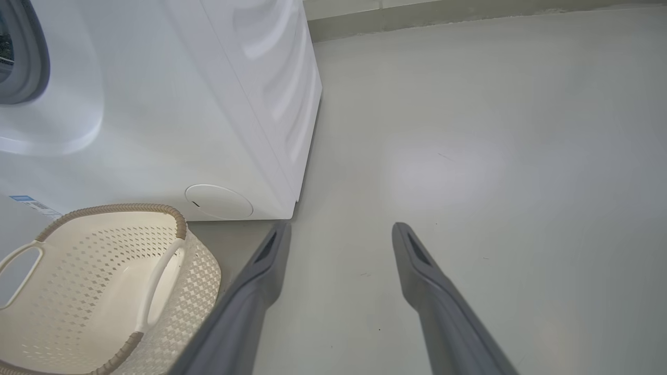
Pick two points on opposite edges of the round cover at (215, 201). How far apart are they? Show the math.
Actual size ≈ 10.8 cm
Edges: (184, 192), (252, 212)
Apparent size = √((252 − 184)² + (212 − 192)²) = 71 px
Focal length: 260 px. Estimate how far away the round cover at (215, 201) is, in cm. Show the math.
Distance from the camera = focal length × actual size ÷ apparent size = 260 × 10.8 ÷ 71 = 39.5 cm
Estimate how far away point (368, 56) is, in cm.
74.2
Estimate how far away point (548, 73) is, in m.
0.550
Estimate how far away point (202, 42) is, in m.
0.227
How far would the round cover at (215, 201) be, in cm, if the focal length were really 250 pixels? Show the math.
Distance from the camera = focal length × actual size ÷ apparent size = 250 × 10.8 ÷ 71 = 38.0 cm
